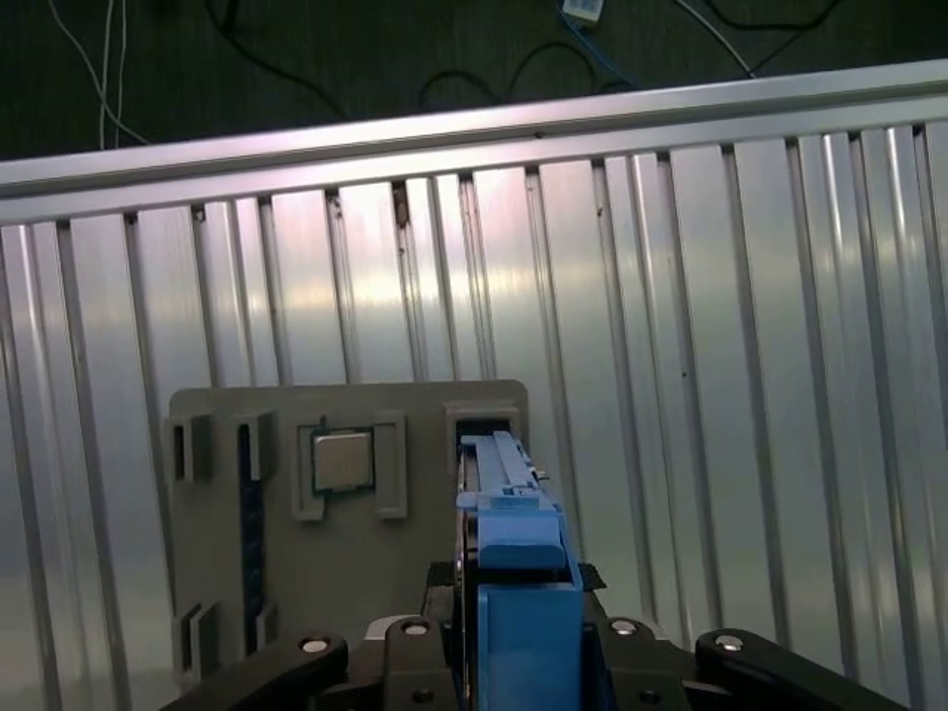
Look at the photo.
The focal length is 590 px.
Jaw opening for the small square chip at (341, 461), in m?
Somewhere near 0.033 meters.
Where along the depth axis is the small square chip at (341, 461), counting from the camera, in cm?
The small square chip at (341, 461) sits about 32.8 centimeters away.
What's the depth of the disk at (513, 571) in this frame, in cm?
Roughly 12.2 centimeters from the viewpoint.
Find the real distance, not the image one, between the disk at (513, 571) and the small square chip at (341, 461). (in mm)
About 222 millimeters apart.
